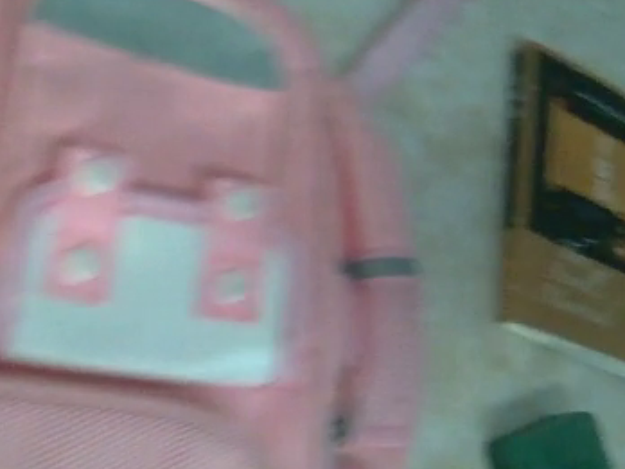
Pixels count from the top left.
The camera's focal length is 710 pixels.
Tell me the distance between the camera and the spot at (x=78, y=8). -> Around 10.5 inches.
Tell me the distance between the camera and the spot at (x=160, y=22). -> Around 11.3 inches.
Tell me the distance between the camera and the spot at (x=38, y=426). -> Around 8.5 inches.
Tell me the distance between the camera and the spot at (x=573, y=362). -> Around 18.7 inches.
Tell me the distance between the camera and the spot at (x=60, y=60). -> Around 10.2 inches.
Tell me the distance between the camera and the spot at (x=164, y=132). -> Around 10.9 inches.
